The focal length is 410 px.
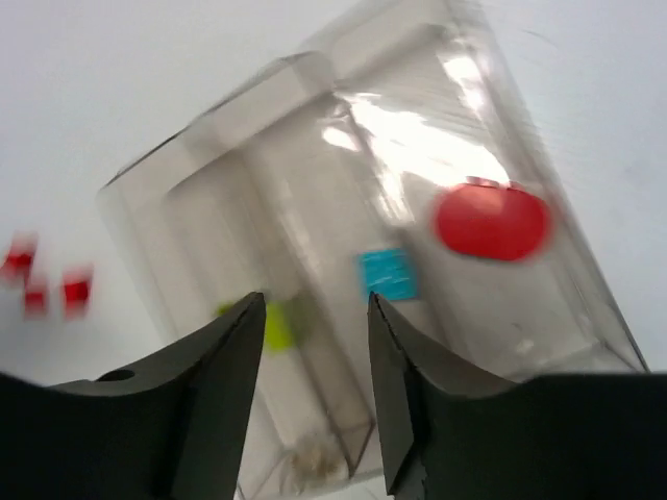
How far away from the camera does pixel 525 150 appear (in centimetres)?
24.1

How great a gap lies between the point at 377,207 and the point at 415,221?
0.03m

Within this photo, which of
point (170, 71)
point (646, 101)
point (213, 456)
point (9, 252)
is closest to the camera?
point (213, 456)

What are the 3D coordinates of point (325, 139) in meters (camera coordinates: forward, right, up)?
(0.276, -0.006, 0.079)

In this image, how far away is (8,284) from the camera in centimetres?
37.9

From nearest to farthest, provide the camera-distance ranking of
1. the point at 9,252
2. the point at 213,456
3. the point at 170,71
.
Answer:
1. the point at 213,456
2. the point at 170,71
3. the point at 9,252

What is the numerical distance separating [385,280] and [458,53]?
0.476 feet

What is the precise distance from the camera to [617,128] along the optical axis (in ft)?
0.74

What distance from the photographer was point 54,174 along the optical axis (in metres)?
0.35

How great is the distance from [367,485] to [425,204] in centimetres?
20.7

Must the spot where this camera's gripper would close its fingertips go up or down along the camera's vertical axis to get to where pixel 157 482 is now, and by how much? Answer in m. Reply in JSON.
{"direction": "down", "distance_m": 0.020}

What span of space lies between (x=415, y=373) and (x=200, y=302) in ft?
0.89

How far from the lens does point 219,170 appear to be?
301mm

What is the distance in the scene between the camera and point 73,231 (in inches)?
13.75

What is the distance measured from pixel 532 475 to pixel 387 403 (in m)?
0.06

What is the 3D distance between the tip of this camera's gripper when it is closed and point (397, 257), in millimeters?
112

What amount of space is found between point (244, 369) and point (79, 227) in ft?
1.01

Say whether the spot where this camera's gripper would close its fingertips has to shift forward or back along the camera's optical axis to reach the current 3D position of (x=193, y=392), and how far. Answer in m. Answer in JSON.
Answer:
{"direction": "back", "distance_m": 0.077}

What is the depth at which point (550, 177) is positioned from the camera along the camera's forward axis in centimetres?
23.9

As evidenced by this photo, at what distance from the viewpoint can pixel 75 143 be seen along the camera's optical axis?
1.107 feet

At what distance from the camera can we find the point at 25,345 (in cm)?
38.2

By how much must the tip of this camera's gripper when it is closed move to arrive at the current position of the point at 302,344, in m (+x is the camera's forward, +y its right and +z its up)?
(0.148, -0.016, -0.048)

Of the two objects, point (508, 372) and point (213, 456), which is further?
point (508, 372)

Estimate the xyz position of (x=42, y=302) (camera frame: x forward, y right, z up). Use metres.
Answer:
(0.369, -0.267, -0.042)

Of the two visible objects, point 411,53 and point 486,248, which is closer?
point 486,248

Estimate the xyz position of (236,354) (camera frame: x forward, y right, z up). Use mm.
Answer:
(102, -25, -25)
